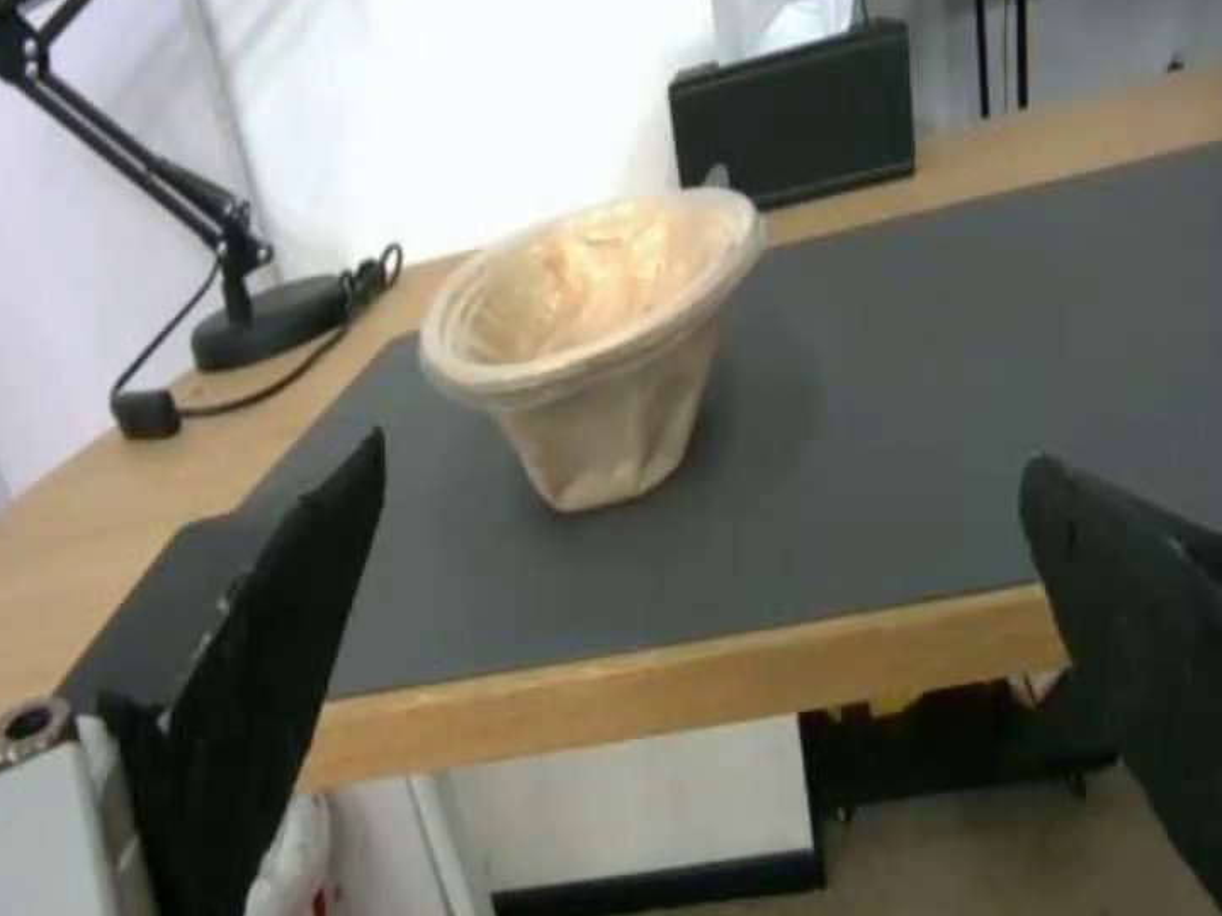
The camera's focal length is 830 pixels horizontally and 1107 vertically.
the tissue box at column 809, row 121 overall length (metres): 0.19
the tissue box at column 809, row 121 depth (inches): 27
